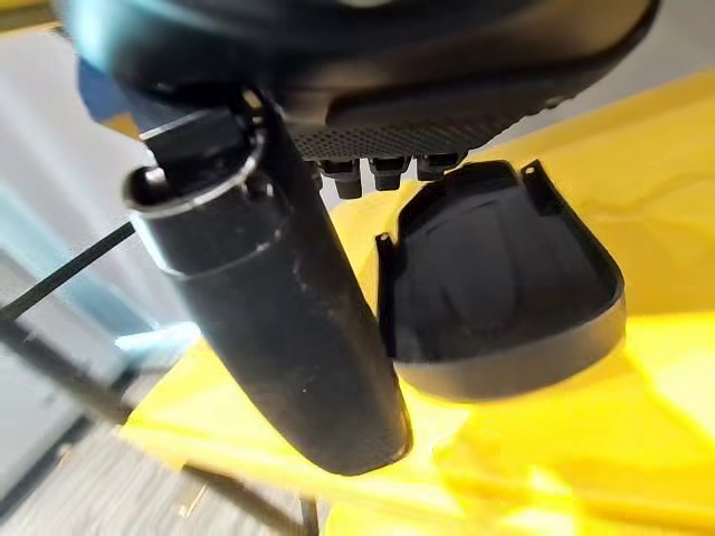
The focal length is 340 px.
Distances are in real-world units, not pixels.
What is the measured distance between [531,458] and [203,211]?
17.2 cm

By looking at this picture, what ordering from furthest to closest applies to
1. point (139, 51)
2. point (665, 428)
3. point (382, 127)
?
point (665, 428)
point (382, 127)
point (139, 51)

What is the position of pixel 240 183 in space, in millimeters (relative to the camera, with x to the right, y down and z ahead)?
(-17, -14, 50)

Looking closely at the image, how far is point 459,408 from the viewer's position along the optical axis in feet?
0.602

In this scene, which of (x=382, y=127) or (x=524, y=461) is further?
(x=524, y=461)

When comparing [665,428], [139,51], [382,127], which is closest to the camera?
[139,51]

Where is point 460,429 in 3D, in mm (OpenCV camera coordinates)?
(56, 80, 178)

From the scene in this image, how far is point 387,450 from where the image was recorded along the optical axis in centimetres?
7.5

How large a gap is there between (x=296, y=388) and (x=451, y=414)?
0.150 m

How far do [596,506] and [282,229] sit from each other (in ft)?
0.532

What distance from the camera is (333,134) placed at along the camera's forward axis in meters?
0.067

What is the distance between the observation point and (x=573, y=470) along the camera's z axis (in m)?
0.142

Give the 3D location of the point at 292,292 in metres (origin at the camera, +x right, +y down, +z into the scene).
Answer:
(-0.010, 0.002, 0.055)

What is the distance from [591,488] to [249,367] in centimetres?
15.2

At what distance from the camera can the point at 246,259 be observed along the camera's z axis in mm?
51

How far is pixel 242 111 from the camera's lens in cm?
5.2

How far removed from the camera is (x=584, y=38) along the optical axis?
0.153 ft

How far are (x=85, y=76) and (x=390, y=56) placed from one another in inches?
1.89

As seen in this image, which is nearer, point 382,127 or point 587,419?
point 382,127

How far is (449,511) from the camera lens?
15.3cm

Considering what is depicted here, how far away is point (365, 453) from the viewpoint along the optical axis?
74mm

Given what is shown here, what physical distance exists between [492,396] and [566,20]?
161 mm

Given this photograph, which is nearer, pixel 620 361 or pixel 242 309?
pixel 242 309
